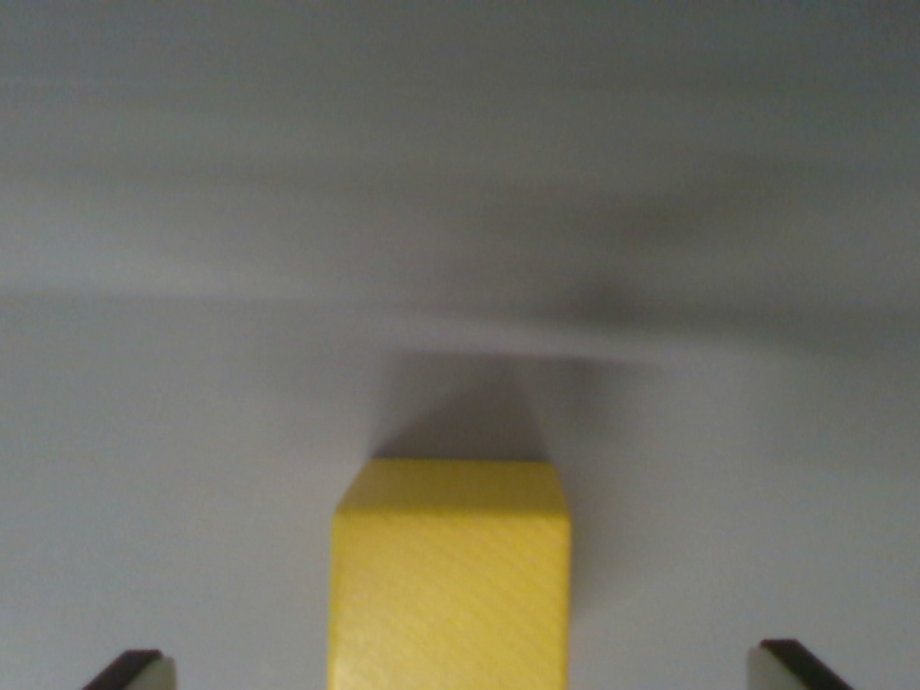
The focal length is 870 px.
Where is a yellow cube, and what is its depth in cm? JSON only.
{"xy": [452, 546], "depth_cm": 15.4}
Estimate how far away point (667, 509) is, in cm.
19.8
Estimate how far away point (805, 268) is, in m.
0.190
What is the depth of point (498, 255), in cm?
19.1
